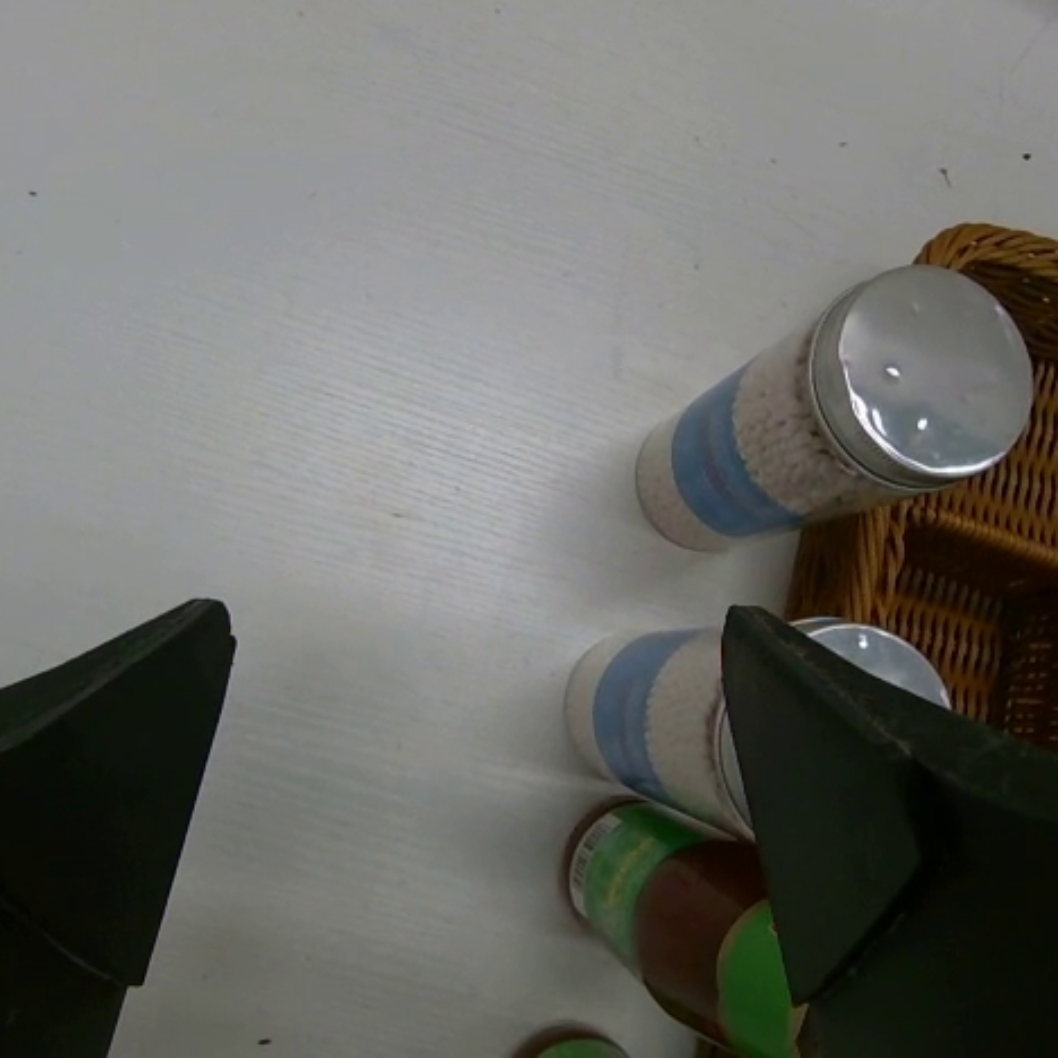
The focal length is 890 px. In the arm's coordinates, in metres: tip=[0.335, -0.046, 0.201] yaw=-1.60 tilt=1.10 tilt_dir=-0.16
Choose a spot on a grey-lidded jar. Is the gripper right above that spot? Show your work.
Grey-lidded jar: at (894, 401)
Where the gripper would land: (370, 664)
Gap right in the picture ≈ 0.113 m
Gap up in the picture ≈ 0.060 m
Picture right, in the arm's axes = (cos(yaw), sin(yaw)) = (cos(-1.60), sin(-1.60)) = (-0.029, -1.000)
Picture up, in the arm's axes = (-sin(yaw), cos(yaw)) = (1.000, -0.029)
Move = gap right × picture right + gap up × picture up = 0.113 × (-0.029, -1.000) + 0.060 × (1.000, -0.029) = (0.057, -0.115) m
Goal = tip + move = (0.335, -0.046) + (0.057, -0.115) = (0.392, -0.161) m
Distance to move = √(0.057² + (-0.115)²) = 0.128 m
Lined up (within 0.02 m)? 0.128 ≥ 0.02, so no
